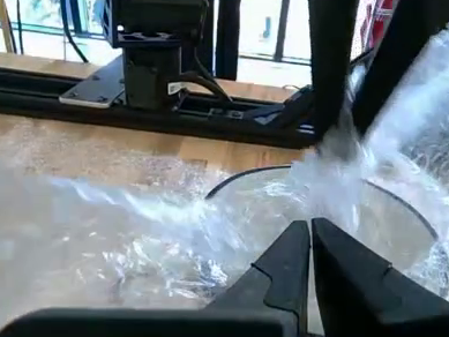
Measure how far the bubble-wrap sheet near <24, 242> is from the gripper's fingertips. Tell me briefly.
Answer:
My estimate: 22.5 cm.
